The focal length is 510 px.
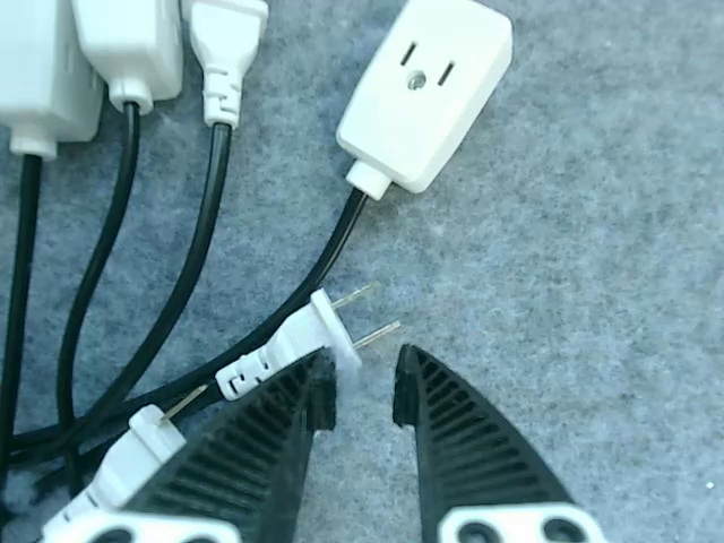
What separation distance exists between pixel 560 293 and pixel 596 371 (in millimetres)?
24

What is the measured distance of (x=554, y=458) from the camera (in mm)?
144

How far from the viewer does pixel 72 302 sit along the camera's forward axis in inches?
5.82

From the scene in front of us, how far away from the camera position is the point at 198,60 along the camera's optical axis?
0.508ft

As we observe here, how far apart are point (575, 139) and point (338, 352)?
9.4 centimetres

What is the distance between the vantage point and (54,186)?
15.2 centimetres

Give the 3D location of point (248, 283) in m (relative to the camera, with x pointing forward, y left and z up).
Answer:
(0.148, 0.037, -0.003)

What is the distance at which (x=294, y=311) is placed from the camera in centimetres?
14.5

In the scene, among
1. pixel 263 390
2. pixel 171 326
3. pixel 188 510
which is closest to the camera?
pixel 188 510

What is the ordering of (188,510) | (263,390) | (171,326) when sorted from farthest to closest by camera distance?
(171,326) > (263,390) > (188,510)

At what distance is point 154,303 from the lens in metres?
0.147

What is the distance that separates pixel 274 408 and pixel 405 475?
2.26 inches

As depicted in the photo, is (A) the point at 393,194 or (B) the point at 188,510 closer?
(B) the point at 188,510

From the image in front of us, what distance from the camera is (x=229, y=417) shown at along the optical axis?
98 mm

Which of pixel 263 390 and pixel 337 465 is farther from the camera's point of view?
pixel 337 465

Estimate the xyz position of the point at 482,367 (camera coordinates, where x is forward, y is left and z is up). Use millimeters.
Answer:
(145, -31, -27)

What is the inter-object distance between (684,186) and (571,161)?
3.4 cm

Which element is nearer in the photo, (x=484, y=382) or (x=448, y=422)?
(x=448, y=422)

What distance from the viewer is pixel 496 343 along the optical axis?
5.75 inches

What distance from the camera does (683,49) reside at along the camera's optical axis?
15.5 centimetres

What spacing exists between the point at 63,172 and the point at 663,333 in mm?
181

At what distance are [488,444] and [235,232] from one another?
9.4 centimetres

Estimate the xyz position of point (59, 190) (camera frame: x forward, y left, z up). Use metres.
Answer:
(0.152, 0.093, 0.024)
